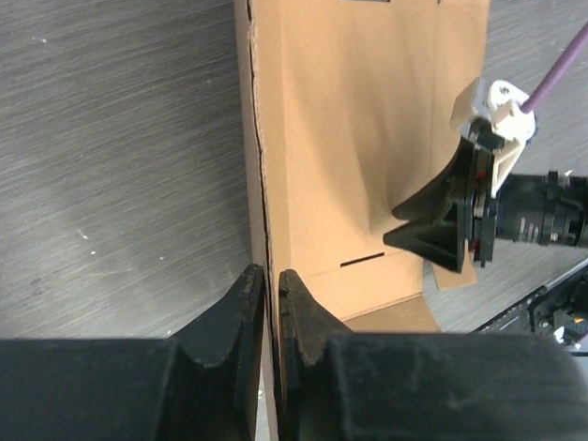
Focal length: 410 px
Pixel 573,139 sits 0.561 m from the camera.
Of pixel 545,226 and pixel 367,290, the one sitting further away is pixel 367,290.
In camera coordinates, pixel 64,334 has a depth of 0.331 m.
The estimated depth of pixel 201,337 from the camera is 0.078 m.
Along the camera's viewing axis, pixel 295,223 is 0.404 m out.
